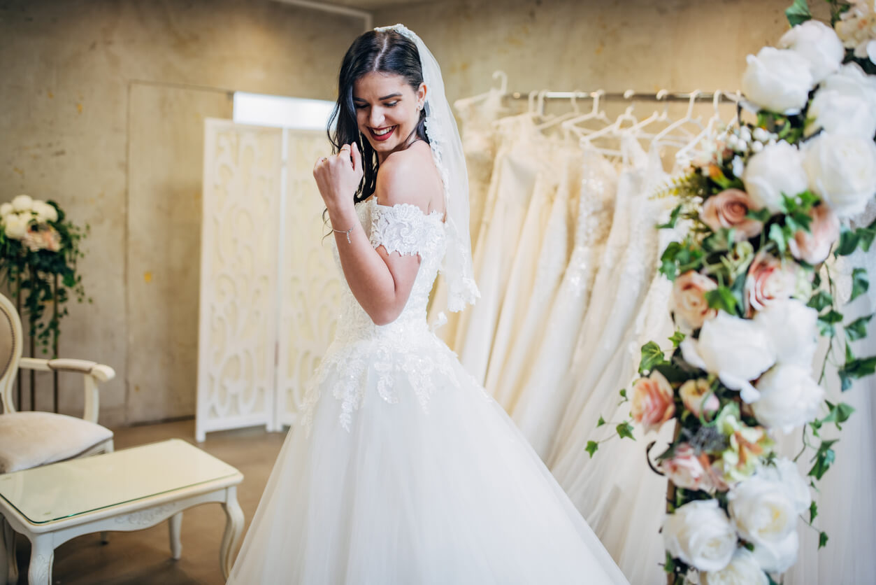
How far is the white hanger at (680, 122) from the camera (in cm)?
277.7
